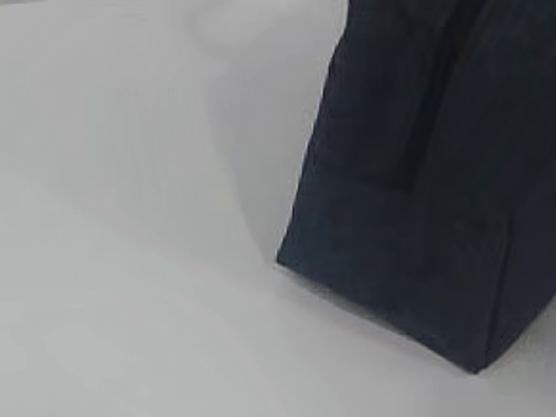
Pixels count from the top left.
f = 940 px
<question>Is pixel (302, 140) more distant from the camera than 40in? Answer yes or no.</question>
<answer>no</answer>
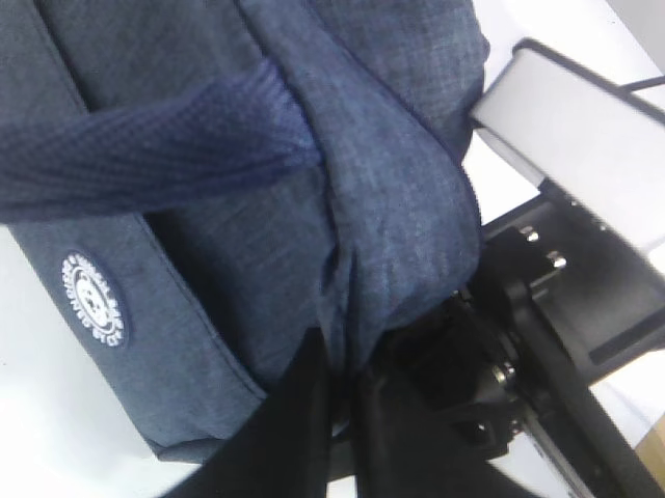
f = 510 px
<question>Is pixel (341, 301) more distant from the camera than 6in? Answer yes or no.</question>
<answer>no</answer>
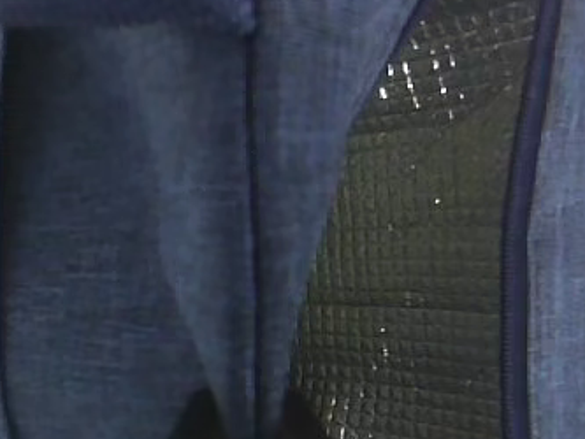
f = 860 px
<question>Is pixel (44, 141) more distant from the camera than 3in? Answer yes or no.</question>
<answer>yes</answer>
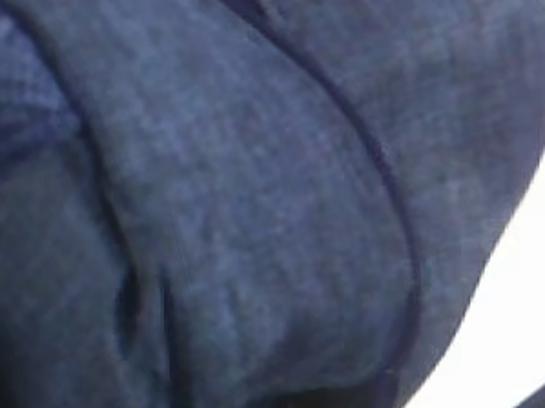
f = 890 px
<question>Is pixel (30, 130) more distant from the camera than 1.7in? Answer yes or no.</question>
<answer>yes</answer>
